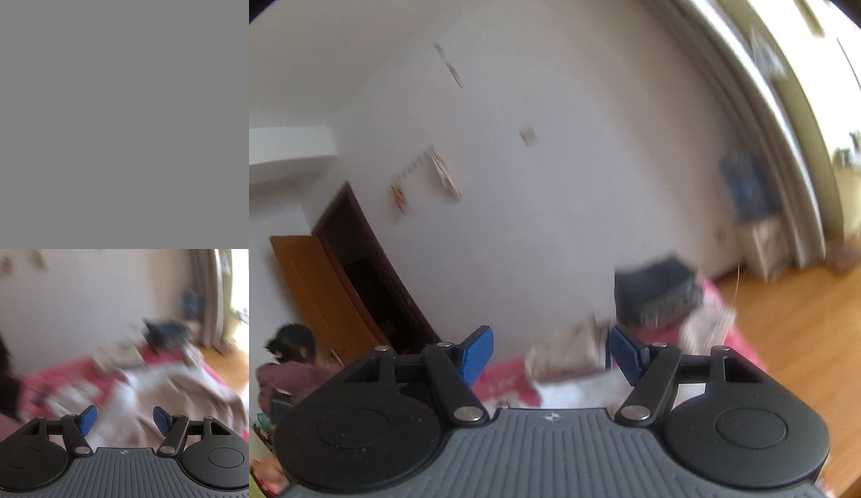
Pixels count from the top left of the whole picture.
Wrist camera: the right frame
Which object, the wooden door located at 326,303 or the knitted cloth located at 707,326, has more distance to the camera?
The wooden door is farther.

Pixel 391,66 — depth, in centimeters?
Estimated at 149.3 cm.

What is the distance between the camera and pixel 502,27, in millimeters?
Close to 1324 mm.

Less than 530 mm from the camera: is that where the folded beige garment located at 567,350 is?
no

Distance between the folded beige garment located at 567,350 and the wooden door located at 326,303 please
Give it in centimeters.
My estimate is 206.8 cm.

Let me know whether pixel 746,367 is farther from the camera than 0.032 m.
yes

